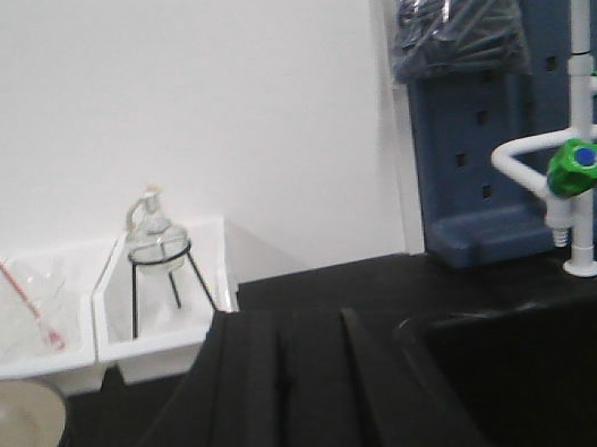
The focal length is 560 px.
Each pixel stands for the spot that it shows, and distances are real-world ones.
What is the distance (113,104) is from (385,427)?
737 mm

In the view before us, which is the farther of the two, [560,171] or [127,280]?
[127,280]

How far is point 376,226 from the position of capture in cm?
85.6

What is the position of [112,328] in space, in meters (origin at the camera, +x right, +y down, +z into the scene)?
(-0.212, 0.121, 0.643)

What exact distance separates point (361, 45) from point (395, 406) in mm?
729

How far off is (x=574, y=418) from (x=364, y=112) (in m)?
0.477

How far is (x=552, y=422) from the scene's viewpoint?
0.728 metres

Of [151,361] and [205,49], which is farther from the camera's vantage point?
[205,49]

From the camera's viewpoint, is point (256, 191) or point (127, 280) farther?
point (256, 191)

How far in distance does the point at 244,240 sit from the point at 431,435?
768 millimetres

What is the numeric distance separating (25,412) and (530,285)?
0.594m

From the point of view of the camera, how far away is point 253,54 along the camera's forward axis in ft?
2.438

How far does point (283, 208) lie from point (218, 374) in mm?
734

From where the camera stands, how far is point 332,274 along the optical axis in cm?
84.3

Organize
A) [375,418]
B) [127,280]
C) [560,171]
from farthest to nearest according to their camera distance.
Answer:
[127,280] → [560,171] → [375,418]

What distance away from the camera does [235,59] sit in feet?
2.435

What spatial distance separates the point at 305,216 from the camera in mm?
836

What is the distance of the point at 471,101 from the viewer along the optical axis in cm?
77.1

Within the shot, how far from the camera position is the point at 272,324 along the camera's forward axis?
0.353 feet

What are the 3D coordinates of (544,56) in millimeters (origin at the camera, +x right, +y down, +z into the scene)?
(330, -226, 763)

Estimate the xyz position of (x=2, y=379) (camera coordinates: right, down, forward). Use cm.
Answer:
(-30.4, 16.1, 58.1)

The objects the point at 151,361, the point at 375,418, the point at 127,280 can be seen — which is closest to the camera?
the point at 375,418

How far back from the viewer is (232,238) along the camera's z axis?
0.834 meters
